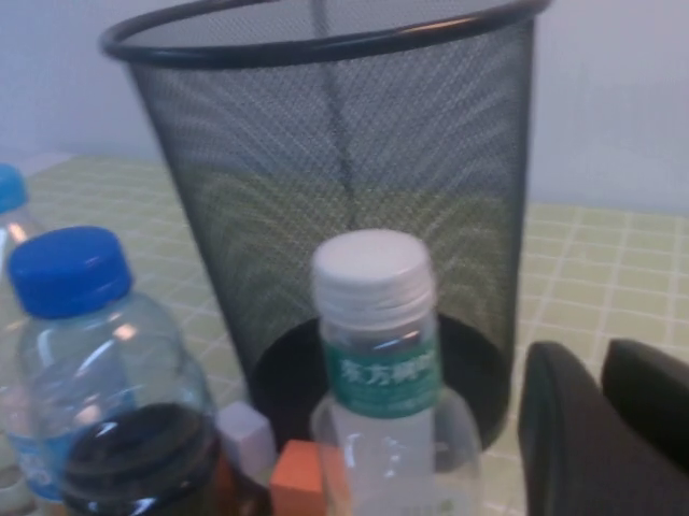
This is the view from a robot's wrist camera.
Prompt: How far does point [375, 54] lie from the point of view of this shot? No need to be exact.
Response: 26 cm

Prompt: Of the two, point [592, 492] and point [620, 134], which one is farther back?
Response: point [620, 134]

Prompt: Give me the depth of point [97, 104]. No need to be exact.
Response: 96 cm

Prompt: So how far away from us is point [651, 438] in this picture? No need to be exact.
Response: 11 cm

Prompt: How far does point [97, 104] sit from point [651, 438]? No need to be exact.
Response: 98 cm

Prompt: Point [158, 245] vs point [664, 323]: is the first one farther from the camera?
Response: yes

